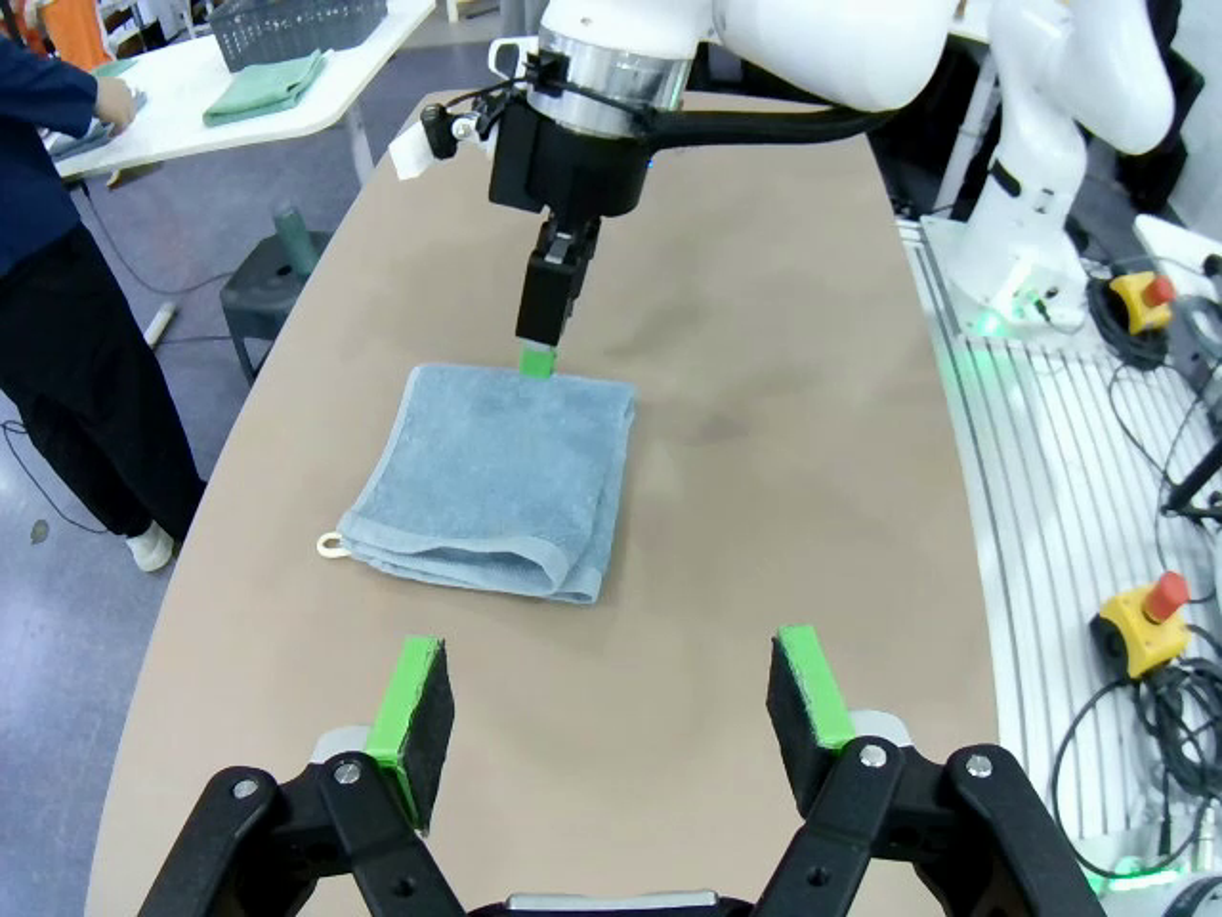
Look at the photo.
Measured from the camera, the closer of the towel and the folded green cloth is the towel.
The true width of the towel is 184 millimeters.
